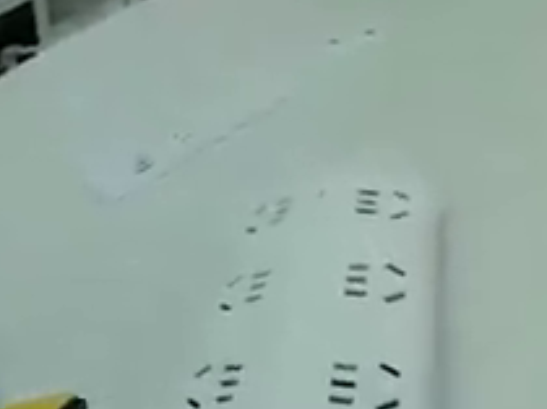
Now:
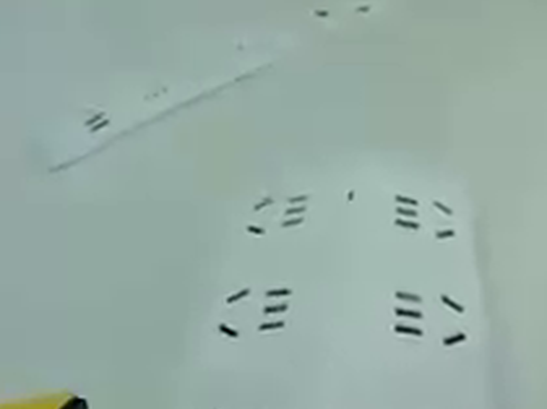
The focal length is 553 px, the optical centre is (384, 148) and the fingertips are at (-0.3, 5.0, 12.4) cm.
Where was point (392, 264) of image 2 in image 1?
[349, 243]
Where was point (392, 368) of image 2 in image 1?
[338, 323]
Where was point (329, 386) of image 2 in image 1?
[288, 338]
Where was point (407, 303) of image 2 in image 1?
[356, 272]
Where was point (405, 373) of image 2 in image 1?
[348, 325]
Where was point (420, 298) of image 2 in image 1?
[368, 267]
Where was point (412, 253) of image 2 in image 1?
[367, 233]
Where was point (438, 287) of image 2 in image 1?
[385, 258]
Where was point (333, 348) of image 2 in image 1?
[294, 312]
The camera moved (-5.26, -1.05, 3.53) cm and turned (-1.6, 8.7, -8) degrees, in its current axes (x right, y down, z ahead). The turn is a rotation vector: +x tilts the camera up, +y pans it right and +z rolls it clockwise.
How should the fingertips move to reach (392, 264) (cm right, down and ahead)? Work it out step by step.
Same point in image 1: (349, 243)
Lens distortion: small
With the camera's turn undone = (349, 243) rotated by (1.6, -8.7, 8) degrees = (252, 217)
Shift in x = 252 - 392 = -140 px
Pixels from centre = 252 - 384 = -132 px
Depth = (focal length × move right - pixels from centre × move ahead) / shift = (553 × (-5.26) - (-132) × 3.53) / (-140) = (-2908.78 - (-465.96)) / (-140) = -2442.82 / (-140) = 17.4 cm
Right of the camera = (x - centre x) × depth / focal length = (392 - 384) × 17.4 / 553 = 0.3 cm
Down from the camera = (y - centre y) × depth / focal length = (264 - 148) × 17.4 / 553 = 3.6 cm
From the fingertips = (right, down, depth) - fingertips = (0.3, 3.6, 17.4) - (-0.3, 5.0, 12.4) = (0.6, -1.4, 5.0) cm
If I closed now, would that point be between the fingertips? no
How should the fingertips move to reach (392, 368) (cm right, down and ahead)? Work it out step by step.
Same point in image 1: (338, 323)
Lens distortion: large, but it has little effect on this depth
With the camera's turn undone = (338, 323) rotated by (1.6, -8.7, 8) degrees = (229, 297)
Shift in x = 229 - 392 = -163 px
Pixels from centre = 229 - 384 = -155 px
Depth = (focal length × move right - pixels from centre × move ahead) / shift = (553 × (-5.26) - (-155) × 3.53) / (-163) = (-2908.78 - (-547.15)) / (-163) = -2361.63 / (-163) = 14.5 cm
Right of the camera ≈ 0.2 cm
Down from the camera ≈ 6.1 cm
From the fingertips = (right, down, depth) - fingertips = (0.2, 6.1, 14.5) - (-0.3, 5.0, 12.4) = (0.5, 1.1, 2.1) cm
If I closed now, would that point be between the fingertips? no
